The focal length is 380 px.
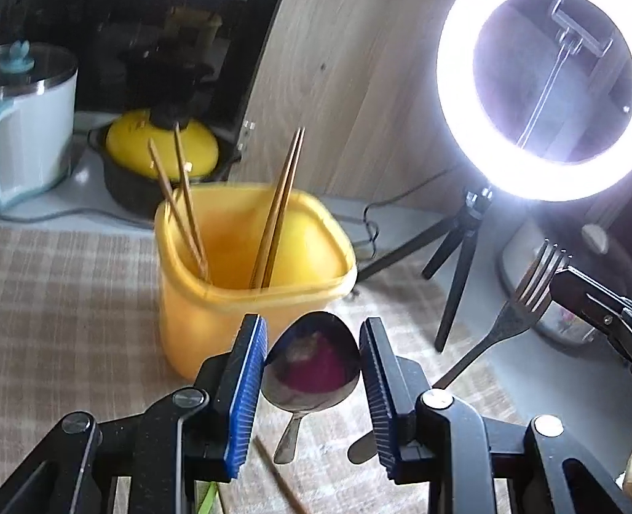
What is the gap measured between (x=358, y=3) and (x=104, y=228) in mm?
444

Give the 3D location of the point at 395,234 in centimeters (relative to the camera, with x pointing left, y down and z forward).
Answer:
(-13.5, -3.8, 64.3)

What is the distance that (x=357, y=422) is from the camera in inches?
13.87

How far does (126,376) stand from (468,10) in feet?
1.49

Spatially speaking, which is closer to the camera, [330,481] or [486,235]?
[330,481]

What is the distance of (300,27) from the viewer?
441mm

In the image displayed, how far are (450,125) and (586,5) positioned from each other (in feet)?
0.66

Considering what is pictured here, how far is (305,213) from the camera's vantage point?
0.34 metres

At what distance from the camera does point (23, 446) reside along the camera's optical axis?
0.20 metres

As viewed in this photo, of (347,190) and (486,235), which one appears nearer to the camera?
(347,190)

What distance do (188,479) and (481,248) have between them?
77.2cm

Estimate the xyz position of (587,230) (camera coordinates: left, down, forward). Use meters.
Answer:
(-0.502, -0.041, 0.572)

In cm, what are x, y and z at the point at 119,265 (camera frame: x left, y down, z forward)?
(21.0, 1.2, 36.9)

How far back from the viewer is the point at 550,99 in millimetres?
310

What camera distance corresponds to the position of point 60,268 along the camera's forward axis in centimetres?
33.1

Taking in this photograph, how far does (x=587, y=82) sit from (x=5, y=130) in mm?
600

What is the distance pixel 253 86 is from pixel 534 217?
0.51 metres

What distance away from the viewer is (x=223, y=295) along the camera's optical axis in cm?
22.4

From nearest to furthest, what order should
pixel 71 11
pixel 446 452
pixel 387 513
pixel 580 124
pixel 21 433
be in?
pixel 446 452 → pixel 21 433 → pixel 387 513 → pixel 580 124 → pixel 71 11

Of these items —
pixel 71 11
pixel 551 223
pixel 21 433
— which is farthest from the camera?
pixel 551 223

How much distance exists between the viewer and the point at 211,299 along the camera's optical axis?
8.72 inches

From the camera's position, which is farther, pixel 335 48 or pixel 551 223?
pixel 551 223

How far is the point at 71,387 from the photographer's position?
0.26 metres
